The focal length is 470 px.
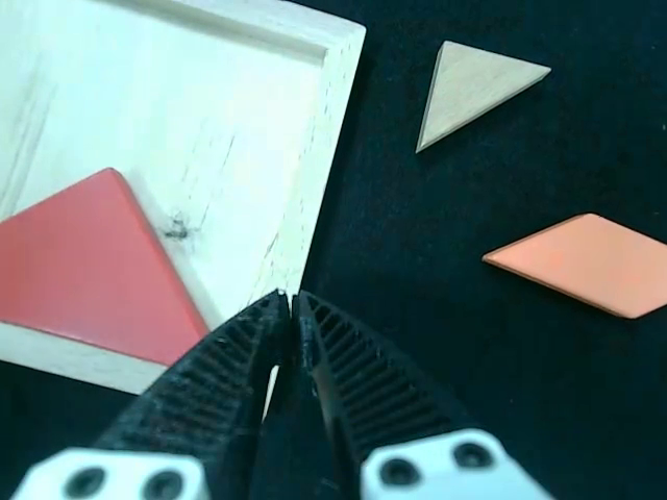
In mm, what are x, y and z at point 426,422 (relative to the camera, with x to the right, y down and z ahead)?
(18, 33, 87)

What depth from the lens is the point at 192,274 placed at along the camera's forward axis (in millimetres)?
148

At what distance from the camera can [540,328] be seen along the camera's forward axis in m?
0.153

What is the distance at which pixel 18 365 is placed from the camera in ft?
0.473

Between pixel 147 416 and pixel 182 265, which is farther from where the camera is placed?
pixel 182 265

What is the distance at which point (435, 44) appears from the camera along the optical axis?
15.5cm

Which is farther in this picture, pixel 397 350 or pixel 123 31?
pixel 123 31

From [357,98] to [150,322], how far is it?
9.6 centimetres

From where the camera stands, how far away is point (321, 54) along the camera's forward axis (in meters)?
0.152

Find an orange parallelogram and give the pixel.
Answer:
(584,263)

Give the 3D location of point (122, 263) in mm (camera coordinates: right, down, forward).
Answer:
(-63, 6, 145)

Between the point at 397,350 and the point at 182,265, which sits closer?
the point at 397,350

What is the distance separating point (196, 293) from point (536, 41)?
0.138 metres

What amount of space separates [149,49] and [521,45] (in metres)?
0.120

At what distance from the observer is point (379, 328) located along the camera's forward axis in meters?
0.150

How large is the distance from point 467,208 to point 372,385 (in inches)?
3.09

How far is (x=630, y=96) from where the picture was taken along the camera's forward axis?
158 millimetres

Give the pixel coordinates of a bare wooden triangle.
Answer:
(474, 89)

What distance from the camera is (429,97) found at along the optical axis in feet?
0.497
